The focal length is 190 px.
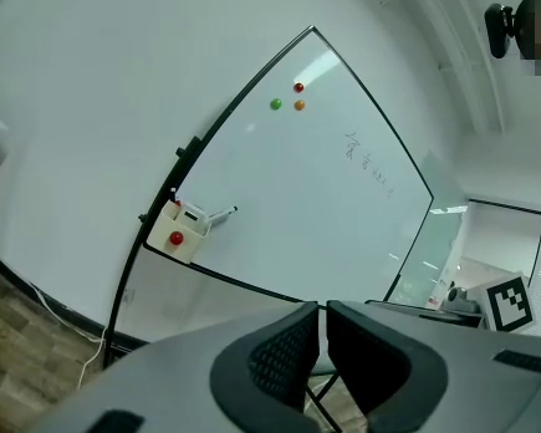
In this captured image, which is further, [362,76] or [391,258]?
[362,76]

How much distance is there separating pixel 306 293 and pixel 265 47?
121.0 cm

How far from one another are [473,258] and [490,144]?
1992mm

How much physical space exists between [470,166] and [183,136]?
9.848 feet

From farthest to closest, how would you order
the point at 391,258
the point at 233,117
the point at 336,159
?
the point at 391,258
the point at 336,159
the point at 233,117

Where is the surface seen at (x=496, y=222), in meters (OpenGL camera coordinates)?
(3.815, -0.133, -1.751)

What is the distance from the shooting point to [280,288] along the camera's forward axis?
2.226ft

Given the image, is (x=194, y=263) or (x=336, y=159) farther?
(x=336, y=159)

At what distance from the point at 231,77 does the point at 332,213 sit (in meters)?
0.793

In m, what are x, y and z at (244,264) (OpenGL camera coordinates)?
(-0.087, -0.153, -0.614)

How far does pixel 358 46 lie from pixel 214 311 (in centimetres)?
197.6

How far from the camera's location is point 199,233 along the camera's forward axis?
465 millimetres

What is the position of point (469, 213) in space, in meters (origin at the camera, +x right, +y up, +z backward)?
(3.557, 0.037, -2.200)

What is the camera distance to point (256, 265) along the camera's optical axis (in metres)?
0.629

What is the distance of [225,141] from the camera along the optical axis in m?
0.520

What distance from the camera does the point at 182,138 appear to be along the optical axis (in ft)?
2.647

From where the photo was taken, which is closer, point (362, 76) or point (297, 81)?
point (297, 81)

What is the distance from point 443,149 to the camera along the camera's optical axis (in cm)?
155.1

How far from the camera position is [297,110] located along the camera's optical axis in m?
0.560

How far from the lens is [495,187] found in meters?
1.171

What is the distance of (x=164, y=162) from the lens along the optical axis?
806 mm

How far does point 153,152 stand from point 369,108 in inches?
37.15

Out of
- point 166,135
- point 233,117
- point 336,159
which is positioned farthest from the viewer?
point 166,135
